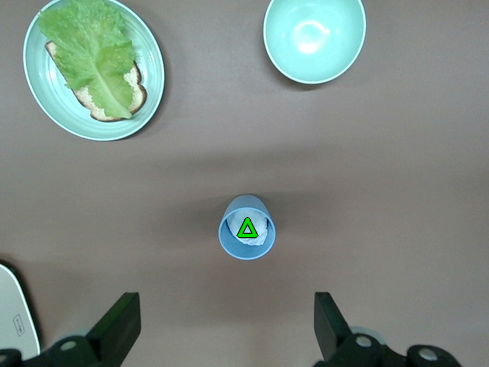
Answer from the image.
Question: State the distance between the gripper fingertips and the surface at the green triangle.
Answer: ~294mm

